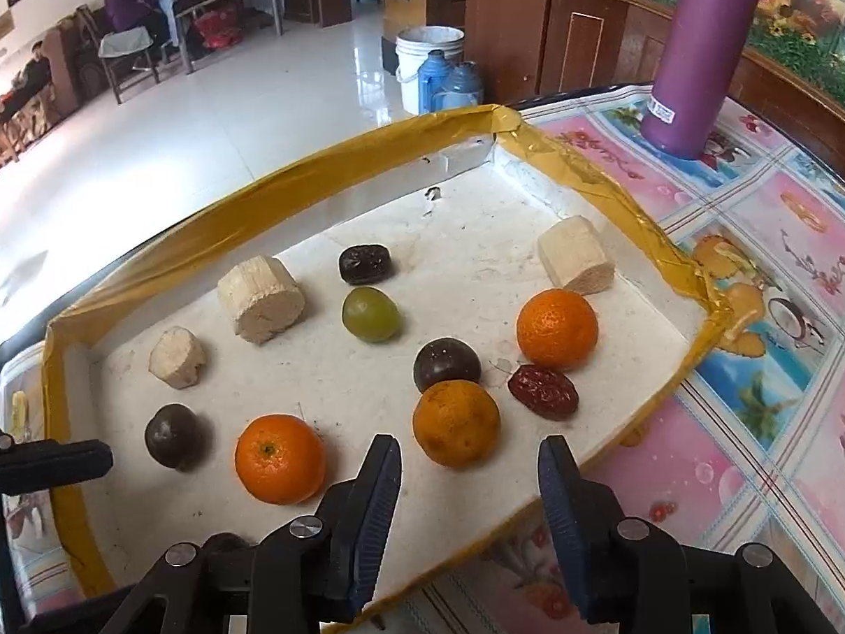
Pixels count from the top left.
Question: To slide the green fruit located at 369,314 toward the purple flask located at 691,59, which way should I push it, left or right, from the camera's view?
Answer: right

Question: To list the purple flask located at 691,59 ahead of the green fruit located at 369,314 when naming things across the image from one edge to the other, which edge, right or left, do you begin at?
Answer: right

